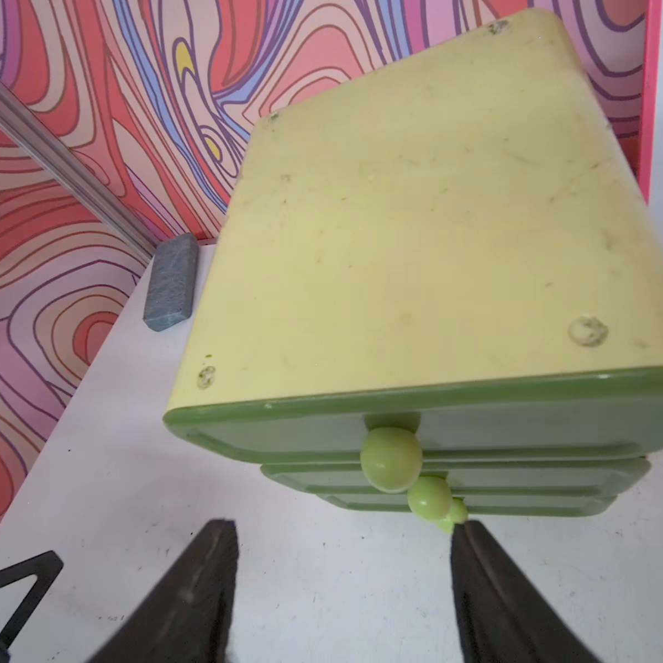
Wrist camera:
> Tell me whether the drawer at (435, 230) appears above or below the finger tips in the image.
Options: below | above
above
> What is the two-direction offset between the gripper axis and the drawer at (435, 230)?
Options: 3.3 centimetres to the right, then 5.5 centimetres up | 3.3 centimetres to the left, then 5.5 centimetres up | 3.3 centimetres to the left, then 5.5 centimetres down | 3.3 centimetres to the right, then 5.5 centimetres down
3.3 centimetres to the right, then 5.5 centimetres up
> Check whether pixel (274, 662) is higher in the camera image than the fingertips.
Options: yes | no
no
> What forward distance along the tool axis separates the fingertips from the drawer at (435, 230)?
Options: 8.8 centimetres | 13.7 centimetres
8.8 centimetres
